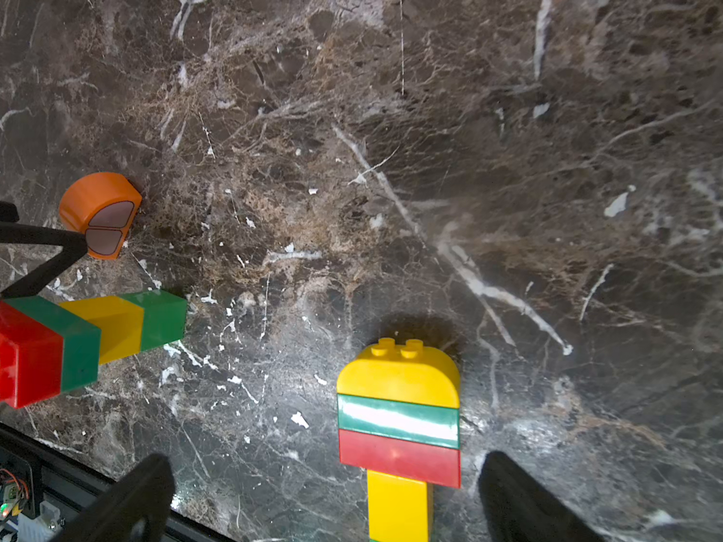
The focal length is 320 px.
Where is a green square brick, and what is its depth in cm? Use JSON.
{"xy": [79, 332], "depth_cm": 17.8}
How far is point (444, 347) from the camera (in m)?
0.185
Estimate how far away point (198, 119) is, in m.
0.241
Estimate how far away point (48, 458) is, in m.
0.368
